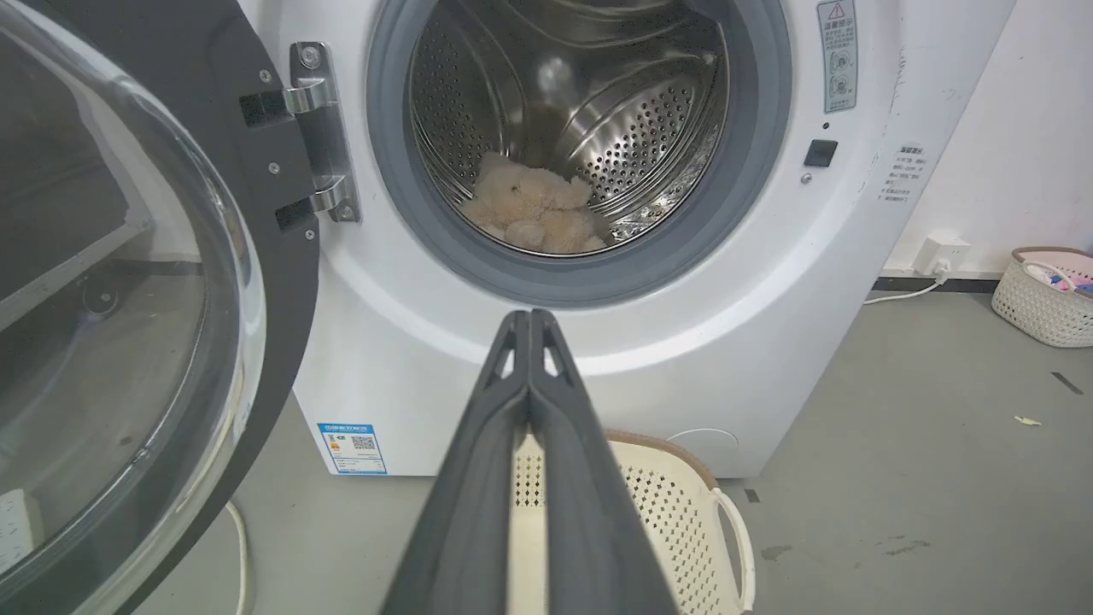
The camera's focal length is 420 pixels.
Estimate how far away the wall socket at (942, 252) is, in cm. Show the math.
Actual size ≈ 11.4 cm
Opposite edges: (929, 276), (953, 234)
Apparent size = √((953 − 929)² + (276 − 234)²) = 48 px
Depth = focal length × actual size / apparent size = 420 × 11.4 / 48 = 99.8 cm
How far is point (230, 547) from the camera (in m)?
0.518
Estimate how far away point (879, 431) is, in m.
0.703
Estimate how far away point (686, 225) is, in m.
0.415
